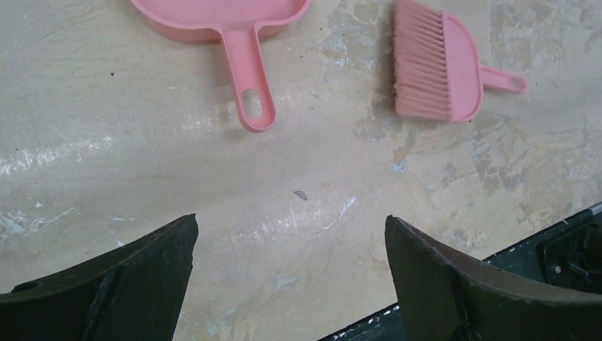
- Tell me the distance from the viewpoint to the point at column 244, row 161.
A. 0.270 m B. 0.177 m C. 0.412 m D. 0.116 m
- A
- How far back from the lens is the point at column 331, row 172?
A. 0.617 m B. 0.300 m
- B
- please estimate depth for the point at column 95, row 162
A. 0.231 m B. 2.019 m C. 0.476 m D. 0.980 m
- A
- Q: distance between the point at column 241, row 76 and the point at column 244, row 161?
A. 0.109 m B. 0.045 m C. 0.070 m
- C
- Estimate, in the real 3D scene, the distance from the point at column 171, row 299 to the point at column 95, row 162.
A. 0.159 m B. 0.073 m C. 0.034 m
- A
- how much further back is the point at column 362, row 32 compared to the point at column 171, row 299
A. 0.186 m B. 0.367 m
- A
- Camera distance of the point at column 294, row 4?
A. 0.271 m B. 0.140 m
- A
